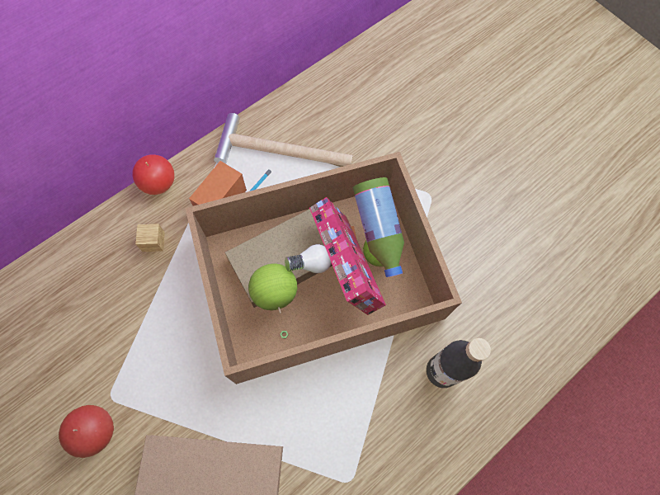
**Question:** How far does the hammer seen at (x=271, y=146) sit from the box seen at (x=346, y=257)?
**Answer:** 342 millimetres

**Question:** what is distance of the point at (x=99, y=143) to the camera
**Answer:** 1015 millimetres

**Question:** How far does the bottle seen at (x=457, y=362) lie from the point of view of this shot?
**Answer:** 772 millimetres

